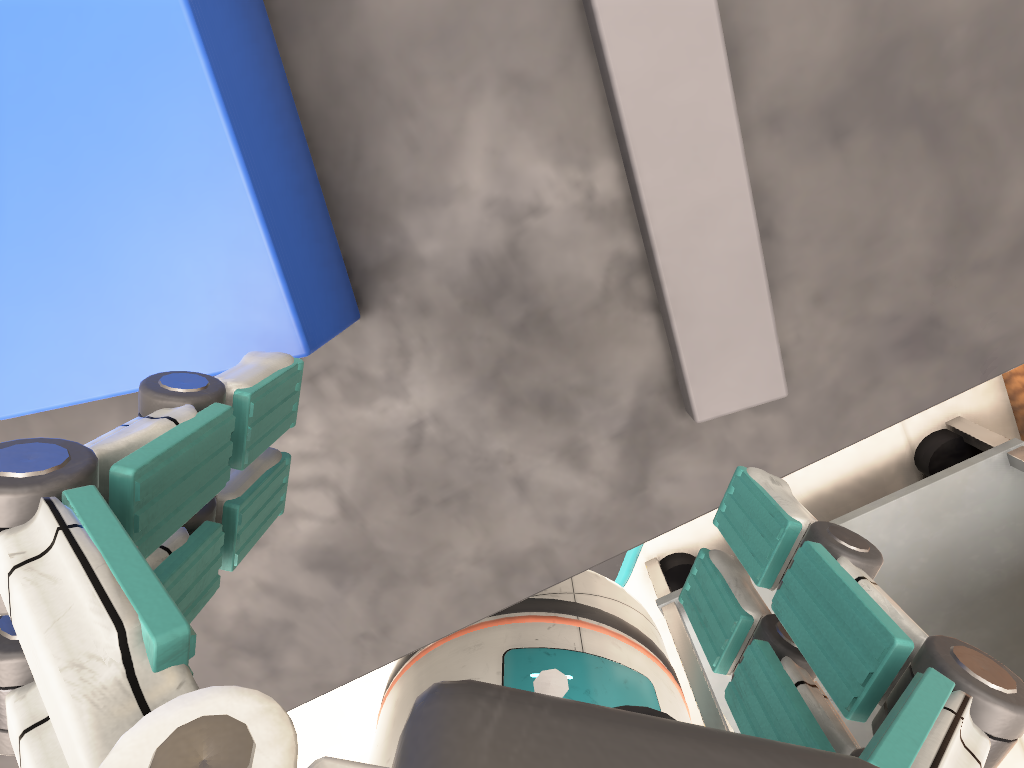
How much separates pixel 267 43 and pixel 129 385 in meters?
0.12

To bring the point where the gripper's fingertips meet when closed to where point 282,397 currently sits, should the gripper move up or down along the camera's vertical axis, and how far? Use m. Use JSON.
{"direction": "up", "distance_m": 0.026}

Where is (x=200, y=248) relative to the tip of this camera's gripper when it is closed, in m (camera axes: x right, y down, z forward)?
(-0.090, -0.069, 0.006)

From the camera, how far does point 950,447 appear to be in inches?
40.57

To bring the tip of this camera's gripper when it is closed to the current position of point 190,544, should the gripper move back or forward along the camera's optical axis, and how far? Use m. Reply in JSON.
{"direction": "back", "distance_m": 0.044}

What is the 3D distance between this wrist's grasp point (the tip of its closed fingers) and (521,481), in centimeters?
10.0

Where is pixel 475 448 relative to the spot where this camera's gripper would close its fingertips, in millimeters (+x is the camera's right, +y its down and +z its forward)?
(-15, 0, 93)

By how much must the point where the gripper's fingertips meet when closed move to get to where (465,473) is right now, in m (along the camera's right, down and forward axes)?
(-0.020, 0.013, 0.097)

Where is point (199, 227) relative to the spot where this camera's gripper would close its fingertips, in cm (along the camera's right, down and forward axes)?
(-9.0, -7.5, 0.4)

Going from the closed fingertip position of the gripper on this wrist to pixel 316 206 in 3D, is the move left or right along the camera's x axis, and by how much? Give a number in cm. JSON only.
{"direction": "left", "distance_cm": 7.2}

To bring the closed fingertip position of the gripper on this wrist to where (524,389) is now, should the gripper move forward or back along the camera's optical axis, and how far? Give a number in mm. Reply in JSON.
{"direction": "forward", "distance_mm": 83}

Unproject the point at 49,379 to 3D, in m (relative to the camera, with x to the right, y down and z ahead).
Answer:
(-0.149, -0.001, 0.166)

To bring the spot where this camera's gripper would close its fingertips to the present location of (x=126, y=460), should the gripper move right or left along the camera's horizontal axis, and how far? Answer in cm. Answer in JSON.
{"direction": "left", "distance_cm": 5.7}

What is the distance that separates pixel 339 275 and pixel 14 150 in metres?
0.10

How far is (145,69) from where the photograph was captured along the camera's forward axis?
5.41 inches

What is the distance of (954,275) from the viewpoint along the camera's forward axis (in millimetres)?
213

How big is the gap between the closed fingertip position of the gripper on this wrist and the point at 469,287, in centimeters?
9.9

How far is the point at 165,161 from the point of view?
0.14 m

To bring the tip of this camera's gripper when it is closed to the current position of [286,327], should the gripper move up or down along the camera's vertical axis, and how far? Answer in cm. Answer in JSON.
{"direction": "up", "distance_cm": 4.7}

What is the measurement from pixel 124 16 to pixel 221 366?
9.5 centimetres
